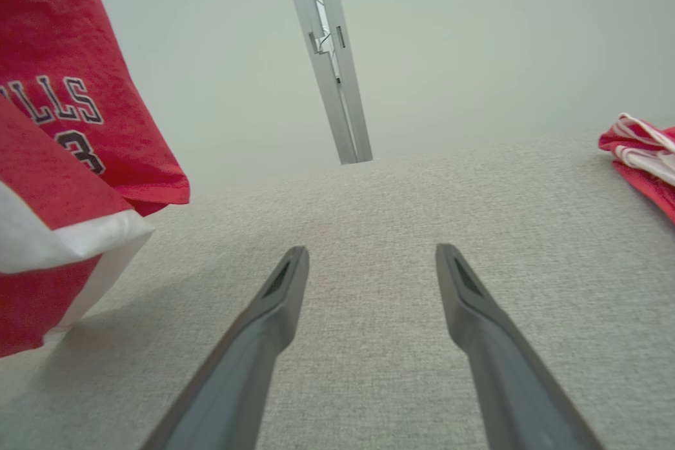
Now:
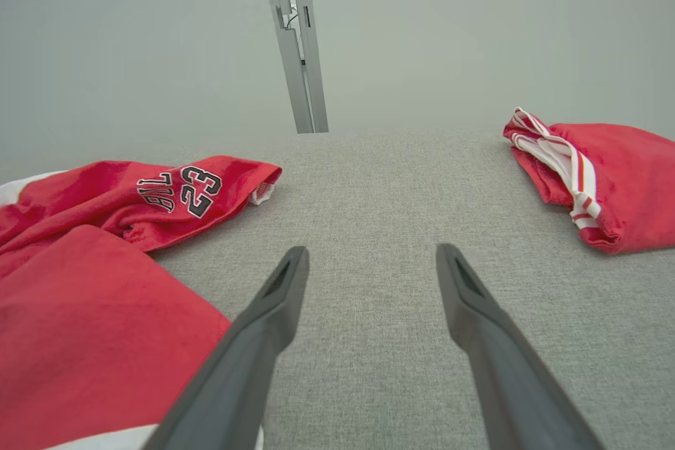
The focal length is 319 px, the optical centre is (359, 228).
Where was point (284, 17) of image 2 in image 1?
[317, 41]
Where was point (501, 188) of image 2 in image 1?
[619, 225]
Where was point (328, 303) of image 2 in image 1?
[413, 425]
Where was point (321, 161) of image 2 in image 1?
[374, 202]
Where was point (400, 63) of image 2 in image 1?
[445, 71]
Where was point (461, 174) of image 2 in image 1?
[557, 207]
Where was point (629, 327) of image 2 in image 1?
out of view
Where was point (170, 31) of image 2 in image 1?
[205, 72]
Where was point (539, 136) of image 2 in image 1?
[660, 149]
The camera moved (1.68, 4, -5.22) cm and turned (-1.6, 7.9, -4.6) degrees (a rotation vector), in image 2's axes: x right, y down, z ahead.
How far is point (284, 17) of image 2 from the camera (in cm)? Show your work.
In image 1: (317, 41)
Lens distortion: small
Corrected for the turn = (317, 41) rotated by (1.6, -7.9, 4.6) degrees = (286, 19)
Disparity in x = 286 - 284 = 2 px, too small to triangulate
Depth by eye: about 61.5 cm
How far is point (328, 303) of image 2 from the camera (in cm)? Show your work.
In image 1: (413, 425)
Lens distortion: small
Corrected for the turn = (413, 425) rotated by (1.6, -7.9, 4.6) degrees = (353, 413)
Disparity in y = 413 - 303 = 110 px
Pixels from centre = 413 - 228 = 185 px
Depth = (focal length * move down - pixels from centre * move ahead) / disparity = (319 * 4 - 185 * (-5.22)) / 110 = (1276 - (-965.7)) / 110 = 2241.7 / 110 = 20.4 cm
